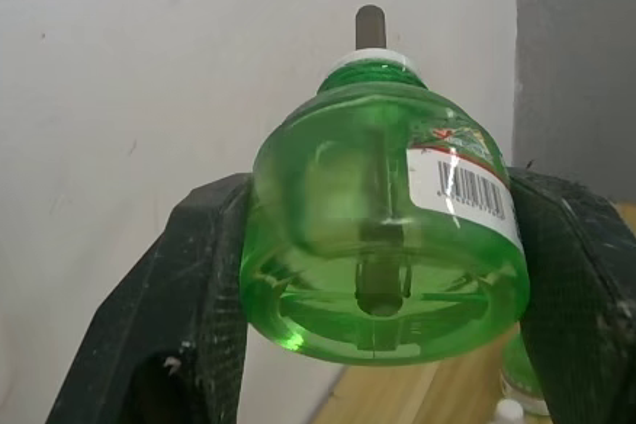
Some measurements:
Query: Is the bottle less than 2 cm wide from edge to edge?
Result: no
Query: Looking through the camera, how would the barcode seen at (468,188) have to move, left/right, up/down and forward/back, to end up at the bottle seen at (384,260)? [cm] Roughly is fine.
Result: left: 1 cm, down: 1 cm, back: 0 cm
